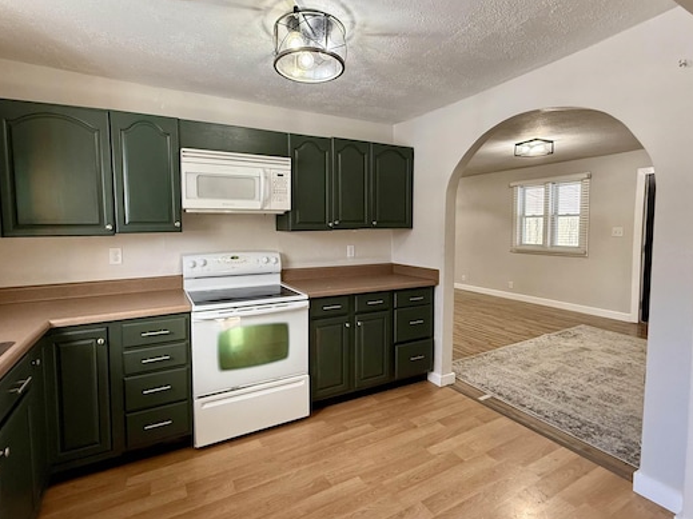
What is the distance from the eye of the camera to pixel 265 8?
1.60m

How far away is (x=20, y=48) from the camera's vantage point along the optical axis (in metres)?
1.93

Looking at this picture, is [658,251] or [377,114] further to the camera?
[377,114]

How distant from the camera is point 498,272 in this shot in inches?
272

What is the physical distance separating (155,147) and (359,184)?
1.60 meters

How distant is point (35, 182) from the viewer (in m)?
1.99

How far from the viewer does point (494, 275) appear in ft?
22.9

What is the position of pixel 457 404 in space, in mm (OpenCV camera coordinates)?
(865, 1135, 2869)

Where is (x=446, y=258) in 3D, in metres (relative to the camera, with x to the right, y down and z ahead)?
(0.86, -0.02, 3.11)

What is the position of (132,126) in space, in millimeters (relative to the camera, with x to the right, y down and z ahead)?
(-1367, -856, 2187)

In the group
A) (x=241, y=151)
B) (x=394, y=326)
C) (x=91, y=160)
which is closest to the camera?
(x=91, y=160)

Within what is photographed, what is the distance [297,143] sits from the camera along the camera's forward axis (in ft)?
9.06

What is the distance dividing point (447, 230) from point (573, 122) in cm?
182

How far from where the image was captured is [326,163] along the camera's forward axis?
2.91m

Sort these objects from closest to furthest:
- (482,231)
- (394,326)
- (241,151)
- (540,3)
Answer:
1. (540,3)
2. (241,151)
3. (394,326)
4. (482,231)

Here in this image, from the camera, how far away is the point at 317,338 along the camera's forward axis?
8.73 feet

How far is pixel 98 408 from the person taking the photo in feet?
6.51

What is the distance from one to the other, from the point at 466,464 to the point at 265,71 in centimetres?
274

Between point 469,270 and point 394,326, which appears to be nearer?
point 394,326

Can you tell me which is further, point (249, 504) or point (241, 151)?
point (241, 151)

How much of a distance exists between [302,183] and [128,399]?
1862 millimetres

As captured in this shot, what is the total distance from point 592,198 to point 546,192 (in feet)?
2.28

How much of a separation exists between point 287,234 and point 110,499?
81.2 inches
